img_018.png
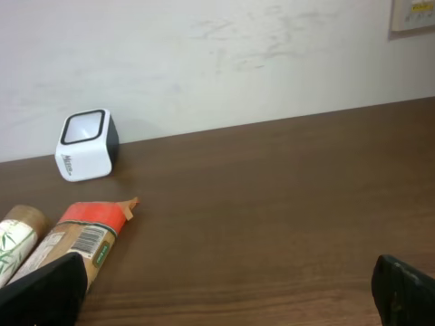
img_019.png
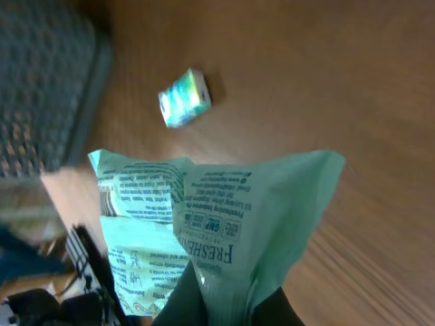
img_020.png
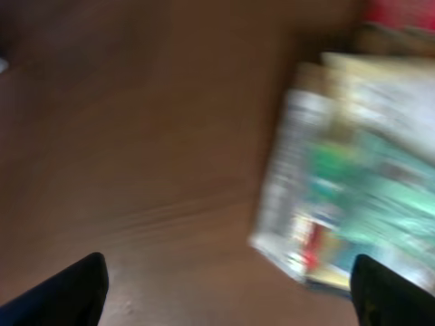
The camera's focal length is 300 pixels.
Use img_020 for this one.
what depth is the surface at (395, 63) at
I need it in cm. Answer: 22.4 cm
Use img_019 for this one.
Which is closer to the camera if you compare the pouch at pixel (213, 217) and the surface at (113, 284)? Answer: the pouch at pixel (213, 217)
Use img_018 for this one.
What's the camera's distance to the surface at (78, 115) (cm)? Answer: 57.8 cm
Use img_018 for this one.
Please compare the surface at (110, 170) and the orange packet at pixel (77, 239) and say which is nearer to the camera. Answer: the orange packet at pixel (77, 239)
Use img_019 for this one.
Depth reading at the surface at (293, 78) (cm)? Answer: 33.8 cm
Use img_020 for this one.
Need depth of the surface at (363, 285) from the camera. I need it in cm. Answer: 8.4 cm
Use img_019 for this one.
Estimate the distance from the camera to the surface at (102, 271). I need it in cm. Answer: 58.5 cm
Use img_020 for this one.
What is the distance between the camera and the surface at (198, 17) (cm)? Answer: 33.5 cm
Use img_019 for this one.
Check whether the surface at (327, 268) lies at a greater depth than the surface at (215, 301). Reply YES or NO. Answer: YES
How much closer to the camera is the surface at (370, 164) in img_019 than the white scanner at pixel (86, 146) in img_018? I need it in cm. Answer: 22.9 cm
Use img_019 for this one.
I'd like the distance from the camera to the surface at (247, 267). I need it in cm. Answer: 7.2 cm
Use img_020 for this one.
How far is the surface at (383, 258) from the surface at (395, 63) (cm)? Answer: 15.7 cm
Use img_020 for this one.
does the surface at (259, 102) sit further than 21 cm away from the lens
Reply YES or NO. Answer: YES
